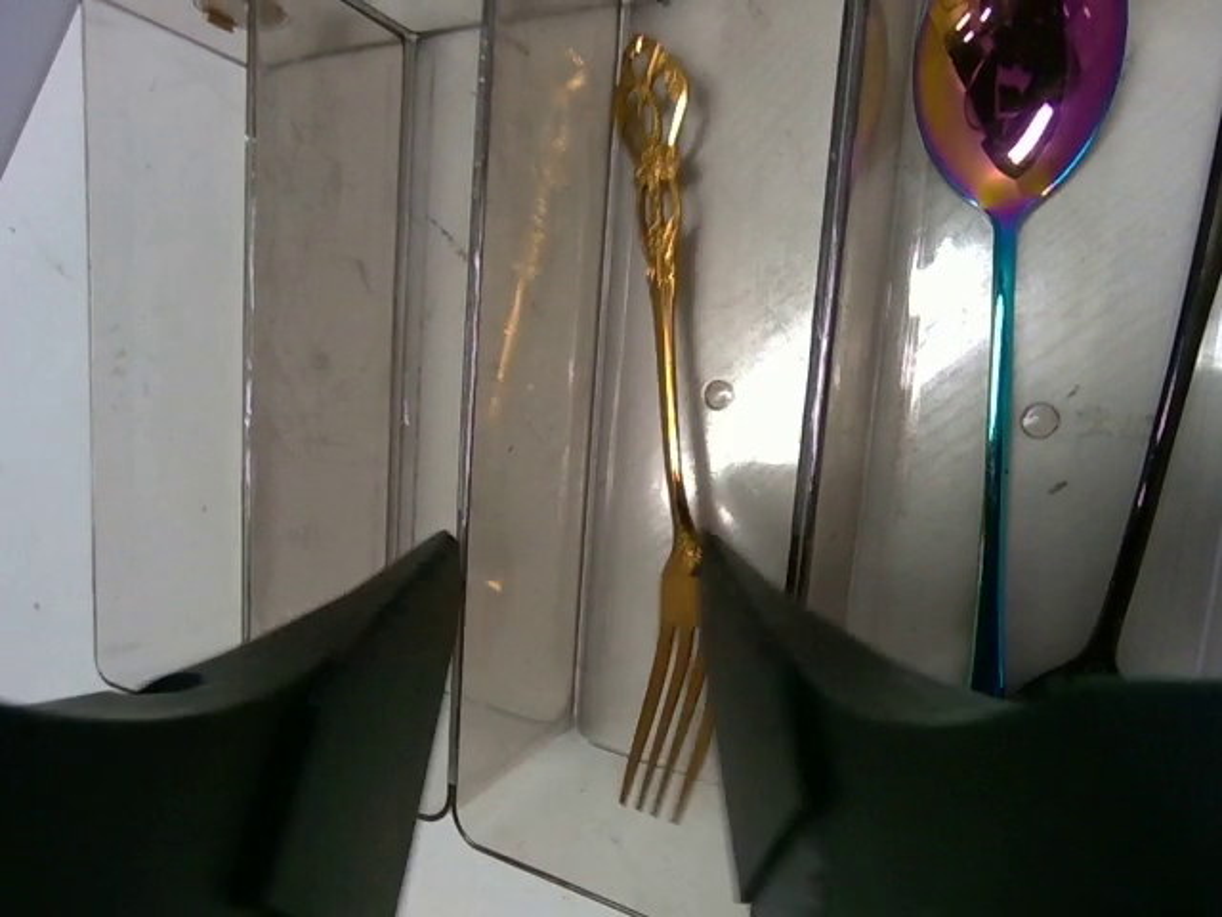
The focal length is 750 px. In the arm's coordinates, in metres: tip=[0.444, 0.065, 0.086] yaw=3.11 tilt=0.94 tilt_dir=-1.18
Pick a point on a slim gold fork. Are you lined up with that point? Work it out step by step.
Slim gold fork: at (663, 327)
Spot straight below the gripper: (711, 517)
Offset right in the picture ≈ -0.013 m
Offset up in the picture ≈ 0.053 m
Picture right, in the arm's axes = (cos(yaw), sin(yaw)) = (cos(3.11), sin(3.11)) = (-1.000, 0.032)
Picture up, in the arm's axes = (-sin(yaw), cos(yaw)) = (-0.032, -1.000)
Move = offset right × picture right + offset up × picture up = -0.013 × (-1.000, 0.032) + 0.053 × (-0.032, -1.000) = (0.011, -0.053) m
Goal = tip + move = (0.444, 0.065) + (0.011, -0.053) = (0.455, 0.012) m
Length of the move = √(0.011² + (-0.053)²) = 0.054 m
Lined up (within 0.02 m)? 0.054 ≥ 0.02, so no
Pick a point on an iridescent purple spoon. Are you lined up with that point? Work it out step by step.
Iridescent purple spoon: at (1012, 77)
Spot straight below the gripper: (711, 517)
Offset right in the picture ≈ 0.073 m
Offset up in the picture ≈ 0.096 m
Picture right, in the arm's axes = (cos(yaw), sin(yaw)) = (cos(3.11), sin(3.11)) = (-1.000, 0.032)
Picture up, in the arm's axes = (-sin(yaw), cos(yaw)) = (-0.032, -1.000)
Move = offset right × picture right + offset up × picture up = 0.073 × (-1.000, 0.032) + 0.096 × (-0.032, -1.000) = (-0.076, -0.094) m
Goal = tip + move = (0.444, 0.065) + (-0.076, -0.094) = (0.368, -0.029) m
Length of the move = √((-0.076)² + (-0.094)²) = 0.121 m
Lined up (within 0.02 m)? 0.121 ≥ 0.02, so no
